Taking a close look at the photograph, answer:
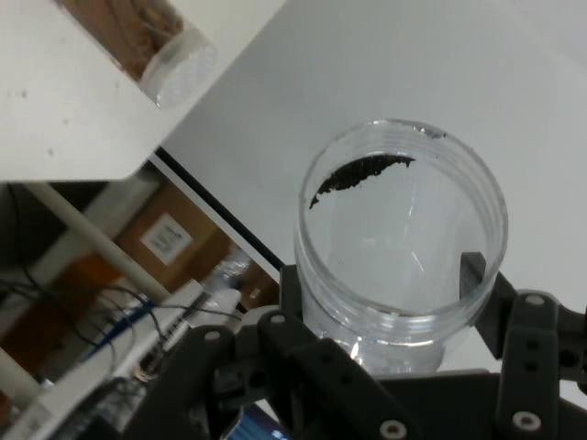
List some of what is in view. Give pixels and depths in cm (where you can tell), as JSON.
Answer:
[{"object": "clear jar", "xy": [404, 238]}, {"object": "brown-filled jar", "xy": [151, 45], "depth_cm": 39.8}, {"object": "small dark residue", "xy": [359, 174]}]

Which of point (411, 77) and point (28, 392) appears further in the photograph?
point (411, 77)

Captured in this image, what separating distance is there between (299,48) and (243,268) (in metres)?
0.70

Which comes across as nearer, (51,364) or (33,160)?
(33,160)

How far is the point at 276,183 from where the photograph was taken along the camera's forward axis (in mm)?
1224

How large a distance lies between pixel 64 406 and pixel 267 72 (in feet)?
2.43

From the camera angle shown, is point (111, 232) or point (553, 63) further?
point (111, 232)

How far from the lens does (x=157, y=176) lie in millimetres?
1404

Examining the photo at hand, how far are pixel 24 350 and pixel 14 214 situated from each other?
1.075ft

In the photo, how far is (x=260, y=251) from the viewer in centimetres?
101.7

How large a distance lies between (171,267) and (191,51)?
43.87 inches

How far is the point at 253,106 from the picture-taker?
3.920 ft

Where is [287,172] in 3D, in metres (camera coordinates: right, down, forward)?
(-0.015, -0.103, 1.213)

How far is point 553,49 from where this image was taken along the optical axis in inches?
42.65

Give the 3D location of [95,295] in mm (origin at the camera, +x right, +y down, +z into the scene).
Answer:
(-467, 179, 1314)

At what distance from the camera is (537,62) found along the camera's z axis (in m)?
1.09

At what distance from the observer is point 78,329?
1314 mm

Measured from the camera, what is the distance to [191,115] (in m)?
1.22
